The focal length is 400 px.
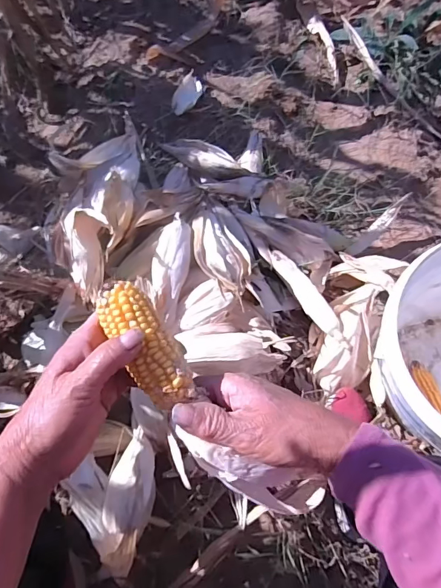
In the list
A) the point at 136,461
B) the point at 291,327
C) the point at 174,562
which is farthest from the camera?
the point at 291,327

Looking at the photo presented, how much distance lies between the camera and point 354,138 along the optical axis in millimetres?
1084

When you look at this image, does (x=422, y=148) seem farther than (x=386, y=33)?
No

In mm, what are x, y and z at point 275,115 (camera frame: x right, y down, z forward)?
(142, -462, 1025)

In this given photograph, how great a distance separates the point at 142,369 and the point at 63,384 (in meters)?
0.05

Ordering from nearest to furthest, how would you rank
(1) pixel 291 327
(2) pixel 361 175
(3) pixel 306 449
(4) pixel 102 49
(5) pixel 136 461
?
(3) pixel 306 449 < (5) pixel 136 461 < (1) pixel 291 327 < (2) pixel 361 175 < (4) pixel 102 49

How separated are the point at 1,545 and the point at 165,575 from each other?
546 mm

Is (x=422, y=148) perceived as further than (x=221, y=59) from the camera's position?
No

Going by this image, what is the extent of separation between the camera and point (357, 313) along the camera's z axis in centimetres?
80.1

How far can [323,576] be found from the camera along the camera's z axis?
65.6cm

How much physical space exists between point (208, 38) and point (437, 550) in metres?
1.33

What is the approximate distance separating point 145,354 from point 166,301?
45.7cm

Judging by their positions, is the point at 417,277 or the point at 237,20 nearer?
the point at 417,277

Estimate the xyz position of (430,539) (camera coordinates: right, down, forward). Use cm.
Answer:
(13.3, 15.5, 26.6)

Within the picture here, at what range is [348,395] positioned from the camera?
0.78m

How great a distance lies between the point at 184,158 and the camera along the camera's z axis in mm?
959

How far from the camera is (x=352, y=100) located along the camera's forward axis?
44.45 inches

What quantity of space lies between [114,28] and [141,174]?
0.52m

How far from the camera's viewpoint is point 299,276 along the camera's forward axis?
0.82 m

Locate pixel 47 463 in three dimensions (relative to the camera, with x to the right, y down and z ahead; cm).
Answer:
(-11.5, 11.2, 27.4)

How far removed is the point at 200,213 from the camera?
845 mm

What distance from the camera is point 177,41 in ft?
3.68

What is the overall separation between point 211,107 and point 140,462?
2.937ft
